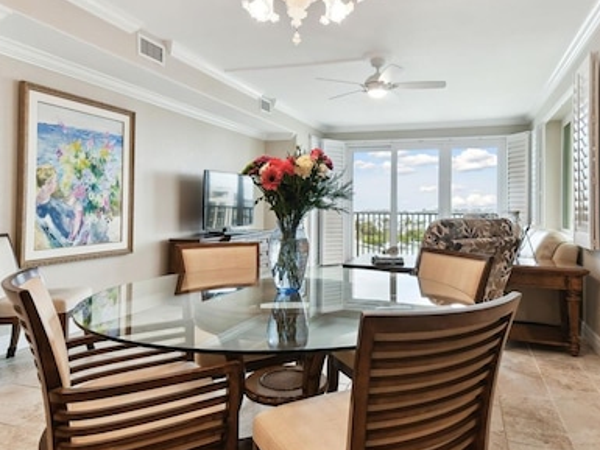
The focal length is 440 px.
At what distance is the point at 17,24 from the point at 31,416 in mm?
2296

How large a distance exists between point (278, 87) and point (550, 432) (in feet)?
13.8

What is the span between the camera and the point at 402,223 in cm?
757

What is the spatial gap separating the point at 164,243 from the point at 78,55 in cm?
213

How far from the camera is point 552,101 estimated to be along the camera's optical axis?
4575mm

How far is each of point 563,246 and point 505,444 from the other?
1.92 meters

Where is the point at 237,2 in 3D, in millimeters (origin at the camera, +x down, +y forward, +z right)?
(-1534, 2955, -416)

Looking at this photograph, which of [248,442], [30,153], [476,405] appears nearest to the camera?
[476,405]

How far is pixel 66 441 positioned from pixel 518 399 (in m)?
2.22

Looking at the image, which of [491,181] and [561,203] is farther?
[491,181]

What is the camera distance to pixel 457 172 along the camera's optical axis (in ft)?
22.8

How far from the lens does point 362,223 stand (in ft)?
26.2

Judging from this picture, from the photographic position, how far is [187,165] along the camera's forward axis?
518 centimetres

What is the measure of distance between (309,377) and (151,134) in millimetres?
3552

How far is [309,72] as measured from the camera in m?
4.39

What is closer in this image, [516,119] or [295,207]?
[295,207]

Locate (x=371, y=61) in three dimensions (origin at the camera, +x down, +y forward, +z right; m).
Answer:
(-1.49, 3.82, 0.66)

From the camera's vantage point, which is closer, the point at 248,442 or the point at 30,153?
the point at 248,442

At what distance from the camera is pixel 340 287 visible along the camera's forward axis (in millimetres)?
2305

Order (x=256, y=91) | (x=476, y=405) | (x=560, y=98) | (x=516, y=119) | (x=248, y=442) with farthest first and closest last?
1. (x=516, y=119)
2. (x=256, y=91)
3. (x=560, y=98)
4. (x=248, y=442)
5. (x=476, y=405)

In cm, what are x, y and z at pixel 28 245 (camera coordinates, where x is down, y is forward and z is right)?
(14, 341, -197)

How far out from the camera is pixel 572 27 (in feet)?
10.0

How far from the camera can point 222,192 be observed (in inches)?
215
